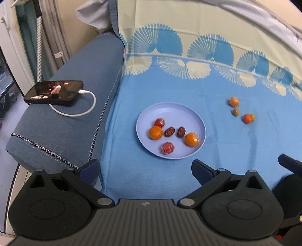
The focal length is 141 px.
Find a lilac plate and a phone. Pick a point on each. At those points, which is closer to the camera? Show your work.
Lilac plate: pixel (170, 111), depth ≈ 44.5 cm
Phone: pixel (55, 92), depth ≈ 26.7 cm
Compare the depths: 26.7 < 44.5
Answer: phone
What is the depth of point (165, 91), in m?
0.529
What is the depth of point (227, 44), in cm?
55.9
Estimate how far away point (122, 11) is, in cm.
50.4
